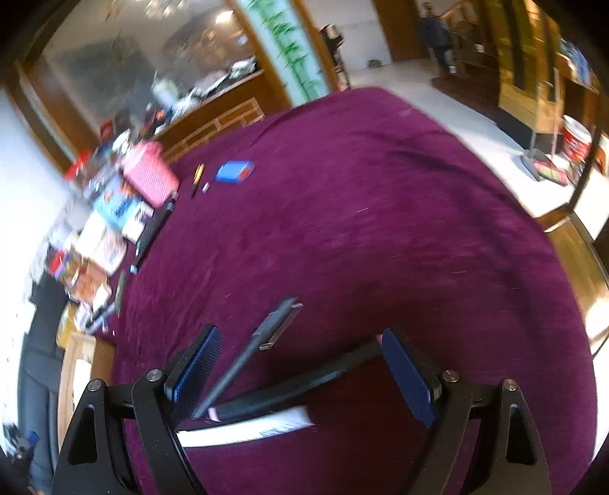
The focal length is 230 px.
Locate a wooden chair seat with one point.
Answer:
[586, 274]

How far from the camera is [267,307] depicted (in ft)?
0.67

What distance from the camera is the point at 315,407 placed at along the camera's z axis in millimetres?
140

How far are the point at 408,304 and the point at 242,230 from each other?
0.20 metres

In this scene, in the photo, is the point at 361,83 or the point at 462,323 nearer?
the point at 462,323

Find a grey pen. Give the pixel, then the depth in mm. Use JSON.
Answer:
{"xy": [238, 364], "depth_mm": 176}

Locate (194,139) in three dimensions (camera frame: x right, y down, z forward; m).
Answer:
(-0.534, -0.613, 0.970)

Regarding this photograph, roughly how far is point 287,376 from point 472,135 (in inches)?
80.28

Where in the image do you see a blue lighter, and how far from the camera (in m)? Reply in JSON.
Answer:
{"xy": [234, 171], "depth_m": 0.351}

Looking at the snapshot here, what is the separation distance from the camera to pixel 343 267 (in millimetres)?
196

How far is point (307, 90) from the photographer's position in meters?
1.00

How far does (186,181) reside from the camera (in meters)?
0.46

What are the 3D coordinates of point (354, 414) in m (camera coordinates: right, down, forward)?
(0.036, 0.101, 0.128)

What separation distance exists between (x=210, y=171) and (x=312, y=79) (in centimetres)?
95.9

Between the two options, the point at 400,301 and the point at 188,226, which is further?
the point at 188,226

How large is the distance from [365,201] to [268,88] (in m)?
1.00

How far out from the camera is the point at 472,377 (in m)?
0.11

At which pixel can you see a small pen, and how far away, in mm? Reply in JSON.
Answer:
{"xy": [197, 177], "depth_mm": 432}

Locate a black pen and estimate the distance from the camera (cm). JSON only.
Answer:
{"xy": [301, 385], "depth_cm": 14.1}

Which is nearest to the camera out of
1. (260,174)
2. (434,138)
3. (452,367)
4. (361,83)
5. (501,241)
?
(452,367)

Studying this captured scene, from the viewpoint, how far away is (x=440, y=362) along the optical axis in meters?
0.12

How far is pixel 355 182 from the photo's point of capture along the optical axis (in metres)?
0.25

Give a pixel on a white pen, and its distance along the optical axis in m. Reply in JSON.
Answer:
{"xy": [244, 430], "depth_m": 0.134}
